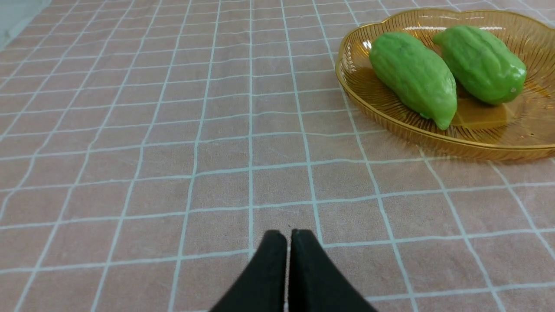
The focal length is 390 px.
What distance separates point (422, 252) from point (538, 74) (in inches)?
10.21

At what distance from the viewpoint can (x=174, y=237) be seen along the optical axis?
0.887 ft

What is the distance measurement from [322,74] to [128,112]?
0.203 metres

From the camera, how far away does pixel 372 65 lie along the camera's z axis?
39.0cm

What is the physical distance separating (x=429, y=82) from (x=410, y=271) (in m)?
0.166

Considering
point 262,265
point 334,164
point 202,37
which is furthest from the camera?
point 202,37

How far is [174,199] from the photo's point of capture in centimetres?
29.7

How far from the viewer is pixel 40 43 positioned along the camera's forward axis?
503mm

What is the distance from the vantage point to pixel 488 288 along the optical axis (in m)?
0.234

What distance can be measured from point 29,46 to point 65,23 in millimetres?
70

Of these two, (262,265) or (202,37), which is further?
(202,37)

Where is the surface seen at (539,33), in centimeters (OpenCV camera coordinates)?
(25.7, -12.6, 38.7)

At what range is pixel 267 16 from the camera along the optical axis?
1.794 feet

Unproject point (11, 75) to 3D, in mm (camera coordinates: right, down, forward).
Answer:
(-305, -98, 448)

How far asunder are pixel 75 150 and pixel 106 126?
0.122 ft

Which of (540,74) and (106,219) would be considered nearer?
(106,219)

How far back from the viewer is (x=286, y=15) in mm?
545

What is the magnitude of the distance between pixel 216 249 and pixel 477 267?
0.166 m

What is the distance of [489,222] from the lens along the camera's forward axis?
270mm

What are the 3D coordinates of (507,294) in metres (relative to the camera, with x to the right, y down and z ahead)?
(0.133, 0.078, 0.230)

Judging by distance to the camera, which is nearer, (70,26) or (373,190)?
(373,190)

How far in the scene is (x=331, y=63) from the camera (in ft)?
1.461

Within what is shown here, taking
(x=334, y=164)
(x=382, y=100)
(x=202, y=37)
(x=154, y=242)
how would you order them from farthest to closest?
(x=202, y=37) > (x=382, y=100) > (x=334, y=164) > (x=154, y=242)
